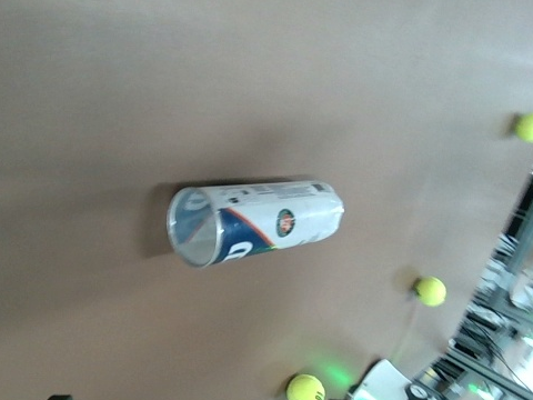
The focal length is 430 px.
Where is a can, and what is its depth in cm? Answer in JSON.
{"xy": [225, 222], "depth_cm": 38.9}
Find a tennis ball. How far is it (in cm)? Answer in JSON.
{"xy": [304, 391], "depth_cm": 76.1}
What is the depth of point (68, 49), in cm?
30.1
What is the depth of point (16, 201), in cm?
32.2
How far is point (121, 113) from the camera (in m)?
0.349
